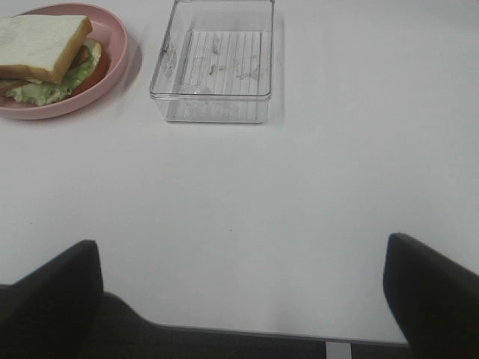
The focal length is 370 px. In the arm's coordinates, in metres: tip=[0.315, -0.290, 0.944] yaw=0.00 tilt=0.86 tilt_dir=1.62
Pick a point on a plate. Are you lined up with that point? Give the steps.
Plate: at (113, 67)
Going straight down, the gripper lands at: (248, 326)
Offset right in the picture ≈ -0.168 m
Offset up in the picture ≈ 0.312 m
Picture right, in the arm's axes = (cos(yaw), sin(yaw)) = (cos(0.00), sin(0.00)) = (1.000, 0.000)
Picture up, in the arm's axes = (-sin(yaw), cos(yaw)) = (0.000, 1.000)
Move = offset right × picture right + offset up × picture up = -0.168 × (1.000, 0.000) + 0.312 × (0.000, 1.000) = (-0.168, 0.312) m
Target = tip + move = (0.315, -0.290) + (-0.168, 0.312) = (0.147, 0.022) m
Length of the move = √((-0.168)² + 0.312²) = 0.354 m
Lined up (within 0.02 m)? 0.354 ≥ 0.02, so no
